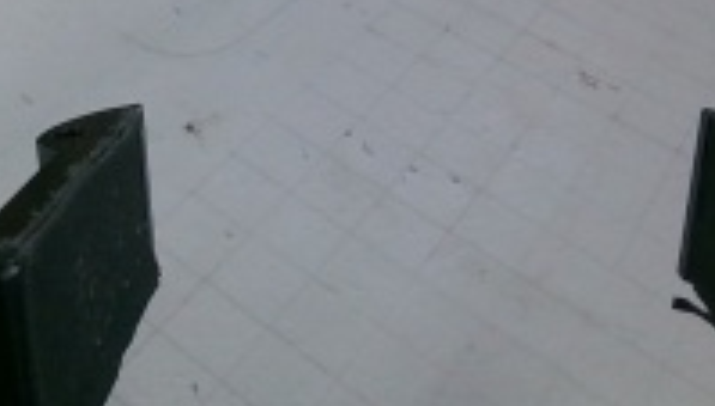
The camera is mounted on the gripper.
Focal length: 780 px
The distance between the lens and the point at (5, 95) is 25.9 centimeters.
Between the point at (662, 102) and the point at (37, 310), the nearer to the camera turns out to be the point at (37, 310).
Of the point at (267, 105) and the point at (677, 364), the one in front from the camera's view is the point at (677, 364).
